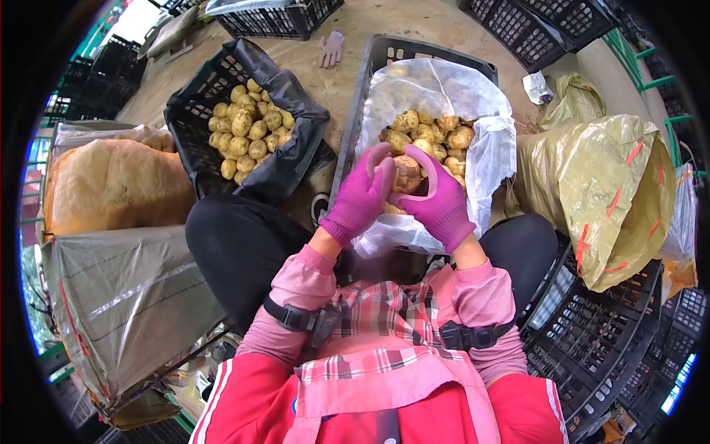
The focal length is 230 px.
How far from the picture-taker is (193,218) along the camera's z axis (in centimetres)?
26.6

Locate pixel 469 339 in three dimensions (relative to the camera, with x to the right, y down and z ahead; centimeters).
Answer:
(16.4, 15.7, 30.5)

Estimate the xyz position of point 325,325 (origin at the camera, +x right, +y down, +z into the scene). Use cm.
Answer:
(-5.8, 12.6, 31.4)

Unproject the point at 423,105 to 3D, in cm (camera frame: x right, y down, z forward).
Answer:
(14.2, -33.0, 47.5)

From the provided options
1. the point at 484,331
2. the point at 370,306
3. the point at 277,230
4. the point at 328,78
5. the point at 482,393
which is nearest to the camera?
the point at 482,393

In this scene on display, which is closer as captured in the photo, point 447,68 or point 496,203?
point 447,68

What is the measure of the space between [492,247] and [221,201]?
0.440 meters

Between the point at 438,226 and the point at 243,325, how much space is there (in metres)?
0.352

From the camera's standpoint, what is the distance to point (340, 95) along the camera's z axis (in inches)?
26.70

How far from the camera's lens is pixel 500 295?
0.909 ft

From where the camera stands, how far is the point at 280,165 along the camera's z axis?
44.6 centimetres

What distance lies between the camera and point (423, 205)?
0.972 ft

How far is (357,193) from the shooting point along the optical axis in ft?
0.991

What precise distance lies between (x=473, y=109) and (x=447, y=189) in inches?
13.18

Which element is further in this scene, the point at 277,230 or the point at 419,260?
the point at 419,260

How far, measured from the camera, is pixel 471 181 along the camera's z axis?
48.9 cm

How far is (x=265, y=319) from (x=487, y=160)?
531 mm

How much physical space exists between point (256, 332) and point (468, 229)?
0.336 metres

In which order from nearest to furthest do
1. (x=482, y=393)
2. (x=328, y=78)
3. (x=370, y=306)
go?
1. (x=482, y=393)
2. (x=370, y=306)
3. (x=328, y=78)

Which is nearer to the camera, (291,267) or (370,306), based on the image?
(291,267)

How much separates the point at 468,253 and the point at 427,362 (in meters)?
0.155

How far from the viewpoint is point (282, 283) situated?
300 millimetres

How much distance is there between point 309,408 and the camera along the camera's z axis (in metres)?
0.181
